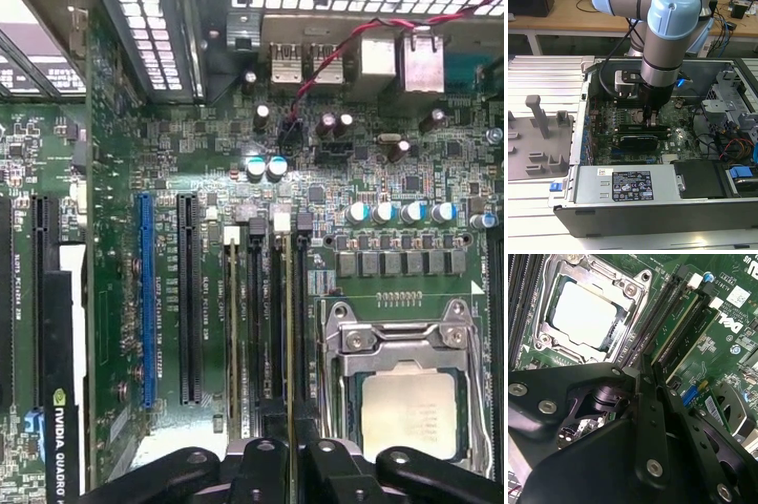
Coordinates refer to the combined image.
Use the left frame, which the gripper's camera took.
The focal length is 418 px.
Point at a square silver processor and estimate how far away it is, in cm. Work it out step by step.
Location: (409, 416)
Endpoints: (361, 412), (456, 409)
Size in pixels = √((456 − 361)² + (412 − 409)²) = 95 px
Actual size ≈ 4.3 cm
Depth = focal length × actual size ÷ size in pixels = 418 × 4.3 ÷ 95 = 18.9 cm
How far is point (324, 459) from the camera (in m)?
0.106
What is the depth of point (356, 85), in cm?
17.5
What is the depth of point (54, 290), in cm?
11.4
